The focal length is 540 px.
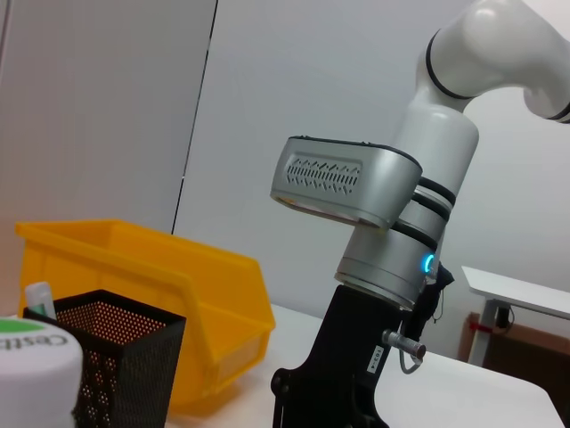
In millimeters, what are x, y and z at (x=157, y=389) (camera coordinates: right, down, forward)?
(-78, 111, 350)

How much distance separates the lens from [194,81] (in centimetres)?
87.8

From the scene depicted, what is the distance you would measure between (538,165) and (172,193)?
212.6 cm

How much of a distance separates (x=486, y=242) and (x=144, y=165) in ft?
7.061

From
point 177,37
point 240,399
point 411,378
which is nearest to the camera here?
point 240,399

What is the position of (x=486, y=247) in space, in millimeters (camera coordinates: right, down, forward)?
(983, 147, 2588)

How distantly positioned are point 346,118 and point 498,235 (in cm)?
197.3

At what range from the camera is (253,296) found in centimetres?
56.1

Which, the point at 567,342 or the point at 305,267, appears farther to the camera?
the point at 567,342

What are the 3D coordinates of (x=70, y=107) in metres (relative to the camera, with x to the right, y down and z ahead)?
(-0.234, -0.122, 0.615)

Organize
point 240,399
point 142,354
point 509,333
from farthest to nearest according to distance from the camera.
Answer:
1. point 509,333
2. point 240,399
3. point 142,354

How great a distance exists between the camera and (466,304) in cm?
277.6

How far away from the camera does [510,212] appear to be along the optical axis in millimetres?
2554

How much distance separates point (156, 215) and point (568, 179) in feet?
7.259

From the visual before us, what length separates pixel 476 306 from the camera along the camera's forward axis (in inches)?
108.76

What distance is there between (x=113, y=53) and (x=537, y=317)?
266.5 centimetres

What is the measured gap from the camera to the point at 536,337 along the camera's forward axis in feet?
8.049

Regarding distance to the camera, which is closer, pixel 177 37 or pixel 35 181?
pixel 35 181

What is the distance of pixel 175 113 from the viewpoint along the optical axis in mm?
848

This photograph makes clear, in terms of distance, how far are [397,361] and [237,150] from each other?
1.356 feet

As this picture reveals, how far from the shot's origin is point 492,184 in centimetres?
257.6

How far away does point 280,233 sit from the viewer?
2.904ft

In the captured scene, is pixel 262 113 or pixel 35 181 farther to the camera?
pixel 262 113
